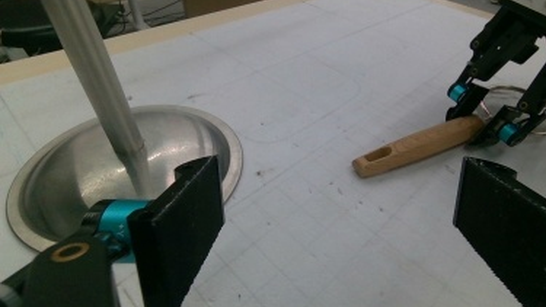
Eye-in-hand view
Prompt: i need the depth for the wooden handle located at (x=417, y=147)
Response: approx. 23.8 cm

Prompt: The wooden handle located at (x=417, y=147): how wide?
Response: approx. 1.9 cm

